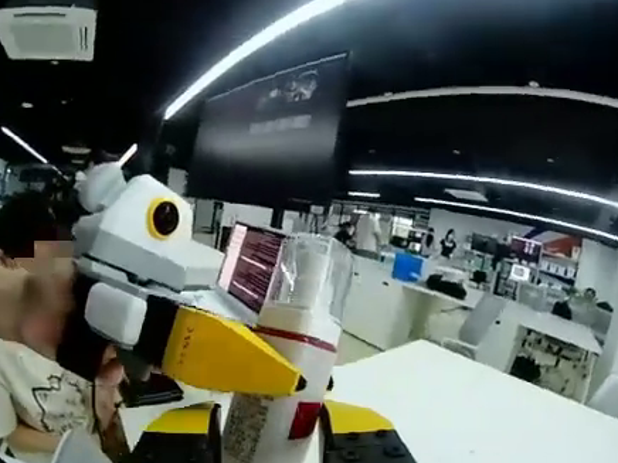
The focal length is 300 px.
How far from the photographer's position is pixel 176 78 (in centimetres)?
302.2

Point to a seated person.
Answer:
(20, 371)

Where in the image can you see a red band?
(305, 421)

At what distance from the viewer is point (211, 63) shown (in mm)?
2708

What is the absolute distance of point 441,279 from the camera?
266.9 cm

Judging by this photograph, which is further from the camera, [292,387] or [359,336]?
[359,336]

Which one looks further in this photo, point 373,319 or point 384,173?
point 384,173

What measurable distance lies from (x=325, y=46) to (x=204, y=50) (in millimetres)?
1174

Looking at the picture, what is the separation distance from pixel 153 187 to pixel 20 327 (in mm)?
142

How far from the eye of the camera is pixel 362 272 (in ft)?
10.17

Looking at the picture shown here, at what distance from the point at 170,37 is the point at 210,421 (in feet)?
10.42

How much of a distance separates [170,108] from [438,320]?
419.2cm

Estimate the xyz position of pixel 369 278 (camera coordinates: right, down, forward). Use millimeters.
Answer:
(622, 466, 3011)

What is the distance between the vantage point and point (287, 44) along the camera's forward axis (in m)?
2.51

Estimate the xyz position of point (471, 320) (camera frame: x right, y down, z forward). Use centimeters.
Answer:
(126.3, 62.7, 198.3)

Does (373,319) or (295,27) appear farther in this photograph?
(373,319)

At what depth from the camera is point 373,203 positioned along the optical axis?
6135 millimetres

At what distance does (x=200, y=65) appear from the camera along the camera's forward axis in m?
2.77

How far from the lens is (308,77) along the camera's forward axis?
24.17 inches
